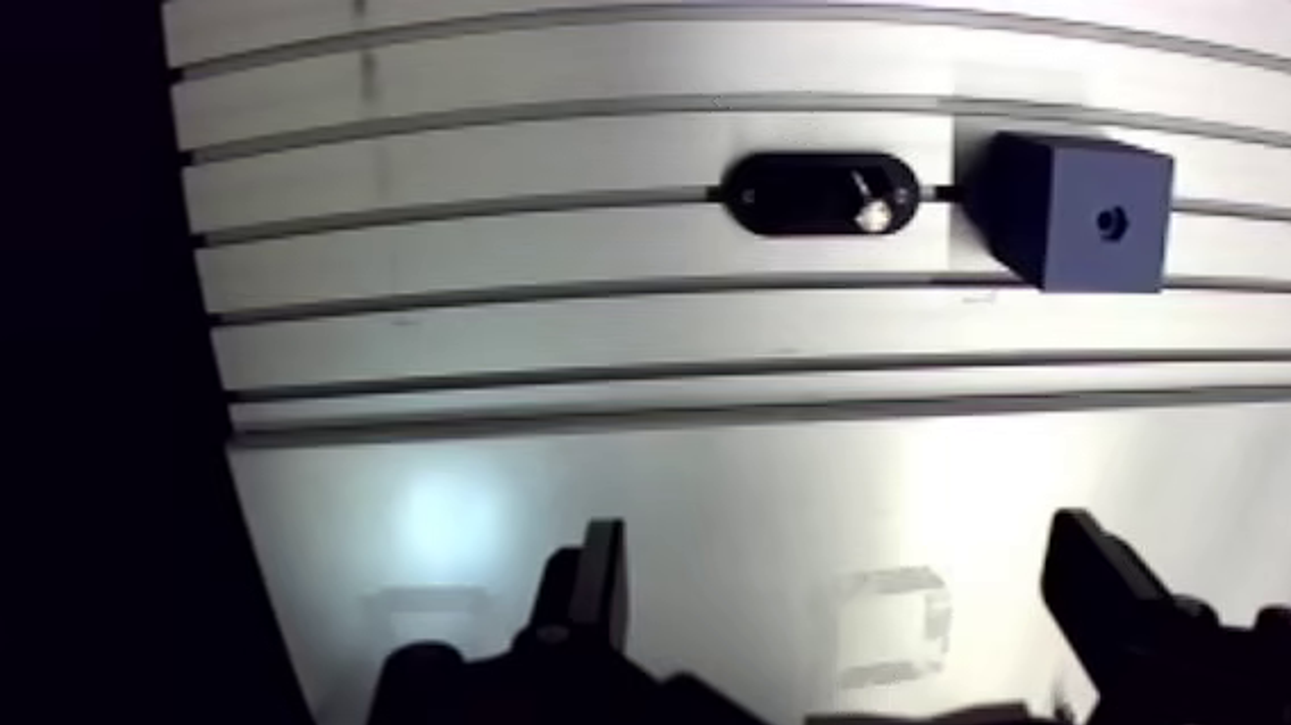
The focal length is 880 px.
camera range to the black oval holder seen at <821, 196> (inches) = 17
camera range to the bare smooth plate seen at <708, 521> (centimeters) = 53
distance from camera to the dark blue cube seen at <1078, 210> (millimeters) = 393
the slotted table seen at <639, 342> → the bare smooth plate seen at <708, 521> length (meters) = 0.12
